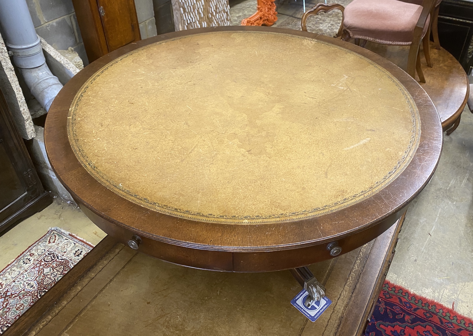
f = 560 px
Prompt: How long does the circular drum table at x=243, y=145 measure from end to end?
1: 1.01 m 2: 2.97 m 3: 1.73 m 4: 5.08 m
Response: 1

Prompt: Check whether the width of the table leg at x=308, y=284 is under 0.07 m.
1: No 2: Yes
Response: 2

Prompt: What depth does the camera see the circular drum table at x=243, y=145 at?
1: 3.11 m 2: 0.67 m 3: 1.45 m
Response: 3

